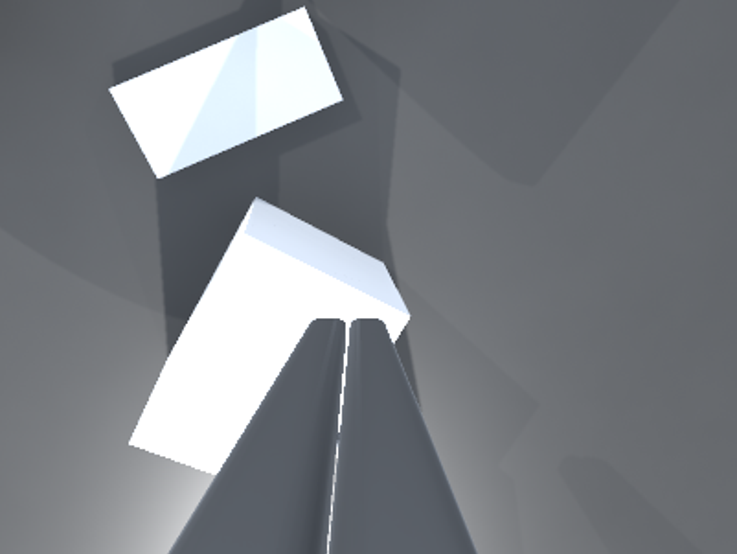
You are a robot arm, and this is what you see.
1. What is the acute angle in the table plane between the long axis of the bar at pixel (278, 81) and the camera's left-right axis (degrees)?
22
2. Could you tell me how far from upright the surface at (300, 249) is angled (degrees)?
0
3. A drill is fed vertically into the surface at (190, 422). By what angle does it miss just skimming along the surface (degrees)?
90
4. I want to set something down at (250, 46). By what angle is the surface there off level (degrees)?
0
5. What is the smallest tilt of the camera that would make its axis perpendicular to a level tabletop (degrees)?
22
